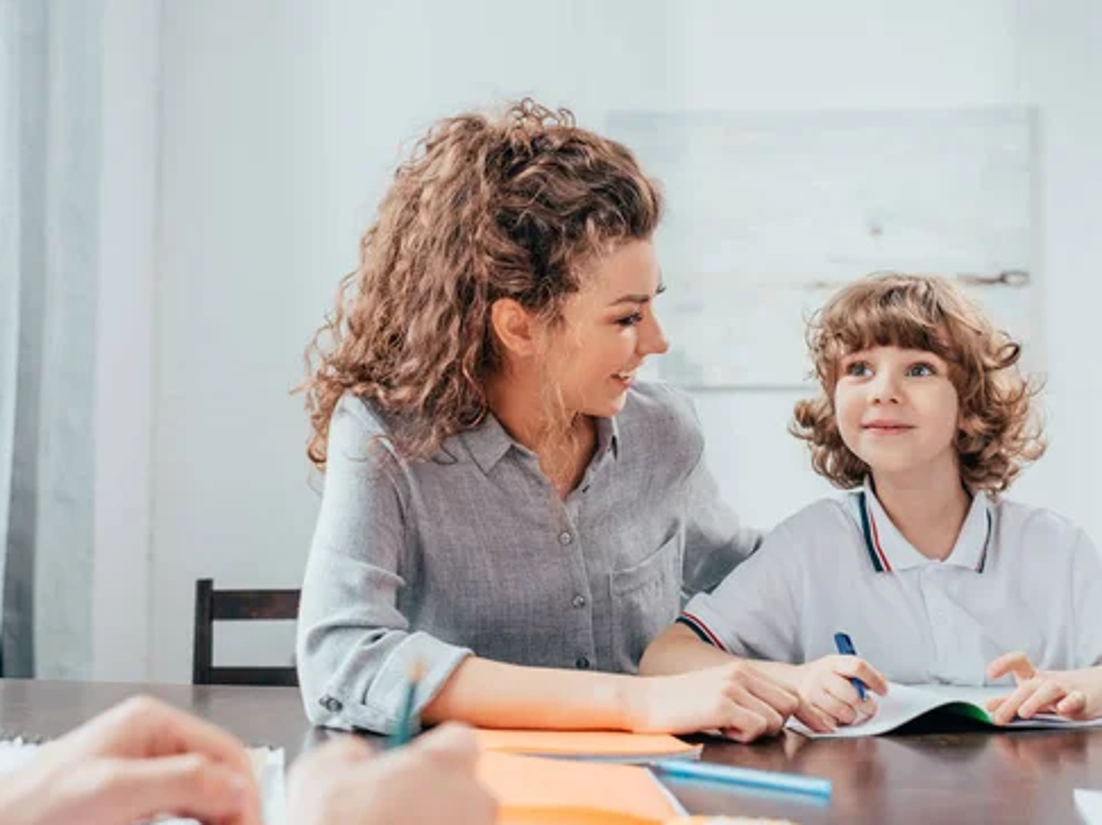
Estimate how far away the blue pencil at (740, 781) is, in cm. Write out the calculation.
Edge pixels: (649, 765), (831, 790)
True size parallel to the image plane ≈ 12.3 cm
Size in the image = √((831 - 649)² + (790 - 765)²) = 184 px
Focal length ≈ 1290 px
Distance from the camera = focal length · true size / size in the image = 1290 · 12.3 / 184 = 86.2 cm
